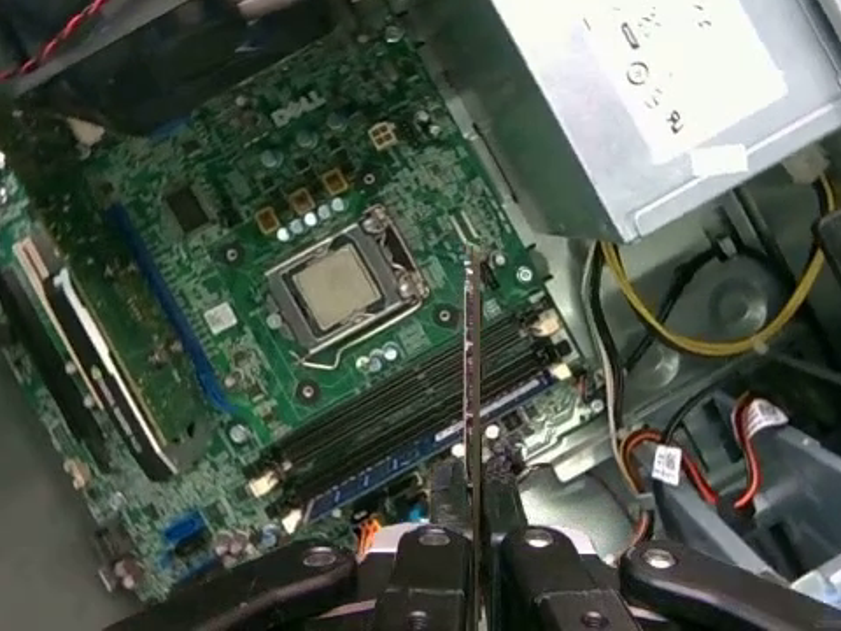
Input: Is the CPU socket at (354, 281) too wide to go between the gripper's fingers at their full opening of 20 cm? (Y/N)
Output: N
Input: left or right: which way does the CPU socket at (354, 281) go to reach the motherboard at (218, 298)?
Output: left
